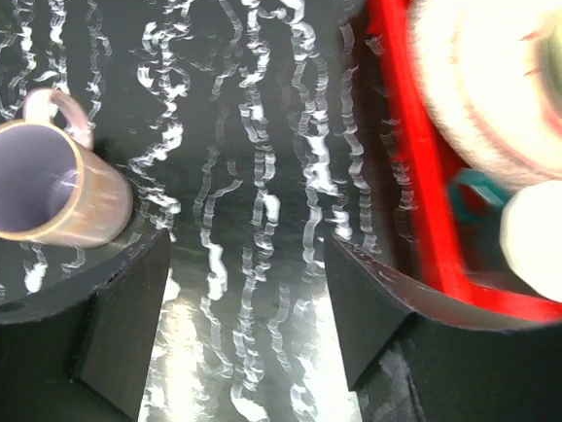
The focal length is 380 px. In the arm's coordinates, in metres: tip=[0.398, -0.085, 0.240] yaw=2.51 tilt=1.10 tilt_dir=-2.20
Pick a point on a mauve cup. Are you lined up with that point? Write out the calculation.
Mauve cup: pixel (35, 186)
Where the gripper would land if lowered vertically: (247, 265)
Gap right in the image ~ -0.192 m
Gap up in the image ~ 0.064 m
Image right, in the arm's axes = (cos(yaw), sin(yaw)) = (cos(2.51), sin(2.51)) = (-0.807, 0.590)
Image up, in the arm's axes = (-sin(yaw), cos(yaw)) = (-0.590, -0.807)
Move = gap right * image right + gap up * image up = -0.192 * (-0.807, 0.590) + 0.064 * (-0.590, -0.807) = (0.117, -0.165) m
New position = tip + move = (0.398, -0.085) + (0.117, -0.165) = (0.515, -0.250) m
Length of the move = sqrt(0.117**2 + (-0.165)**2) = 0.202 m
Lined up (within 0.02 m)? 0.202 >= 0.02, so no
